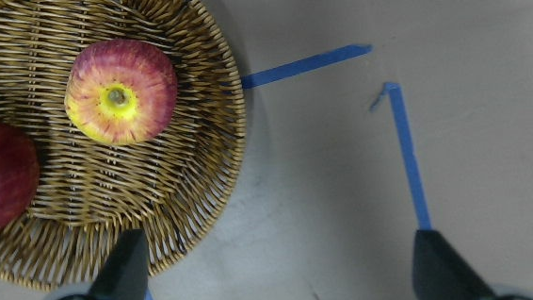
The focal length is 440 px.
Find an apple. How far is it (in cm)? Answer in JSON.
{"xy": [121, 88], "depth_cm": 27.9}
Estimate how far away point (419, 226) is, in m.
0.366
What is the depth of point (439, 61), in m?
0.336
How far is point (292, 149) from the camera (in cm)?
35.0
